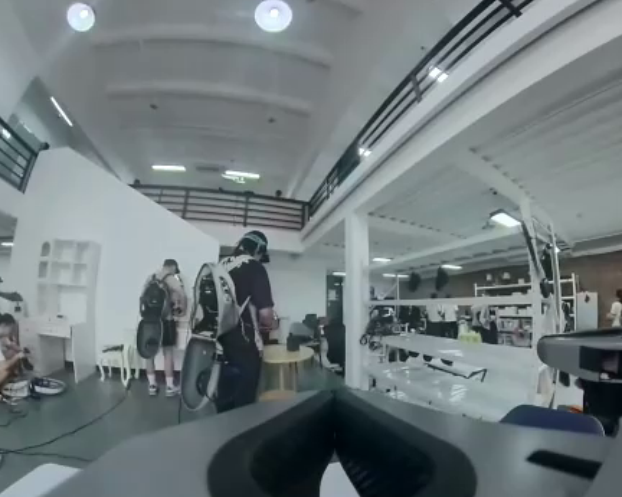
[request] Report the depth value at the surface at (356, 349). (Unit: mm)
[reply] Maybe 2543 mm.
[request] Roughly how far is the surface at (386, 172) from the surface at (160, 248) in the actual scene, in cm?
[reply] That's roughly 320.5 cm.
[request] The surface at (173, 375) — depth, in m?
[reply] 2.225 m from the camera.
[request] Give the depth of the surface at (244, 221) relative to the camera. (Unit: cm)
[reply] Estimated at 504.5 cm.
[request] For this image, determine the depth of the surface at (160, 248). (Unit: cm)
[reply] About 294.3 cm from the camera.
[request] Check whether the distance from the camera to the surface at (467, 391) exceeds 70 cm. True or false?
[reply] true
